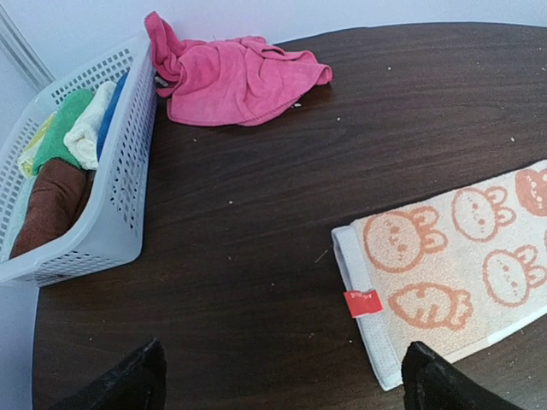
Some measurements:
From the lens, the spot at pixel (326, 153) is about 11 inches away.
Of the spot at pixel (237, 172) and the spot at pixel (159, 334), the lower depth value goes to the spot at pixel (159, 334).
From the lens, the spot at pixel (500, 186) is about 8 inches away.
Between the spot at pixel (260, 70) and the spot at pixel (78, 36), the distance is 13 inches.
